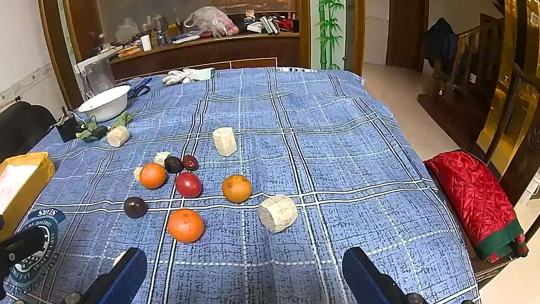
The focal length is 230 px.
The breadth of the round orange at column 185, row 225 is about 32 mm.
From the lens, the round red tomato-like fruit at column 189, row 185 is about 239 mm away.
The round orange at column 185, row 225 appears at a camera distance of 194 mm.
